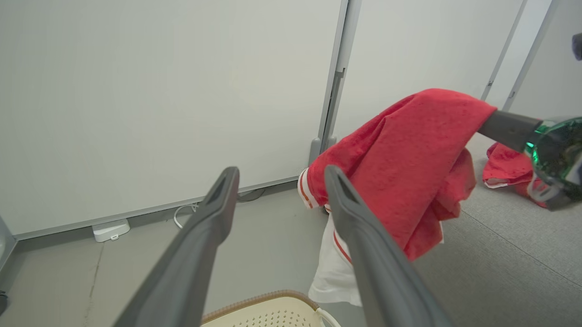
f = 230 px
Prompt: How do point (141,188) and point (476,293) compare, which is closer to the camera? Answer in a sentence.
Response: In the comparison between point (141,188) and point (476,293), the closer to the camera is point (476,293).

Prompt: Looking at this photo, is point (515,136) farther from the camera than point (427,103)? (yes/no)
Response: No

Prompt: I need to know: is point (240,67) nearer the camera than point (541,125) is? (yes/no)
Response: No

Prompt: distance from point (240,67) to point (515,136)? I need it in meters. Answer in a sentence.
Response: distance from point (240,67) to point (515,136) is roughly 0.615 meters

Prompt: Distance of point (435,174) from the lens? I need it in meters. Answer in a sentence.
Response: The estimated depth of point (435,174) from the camera is 0.172 meters.

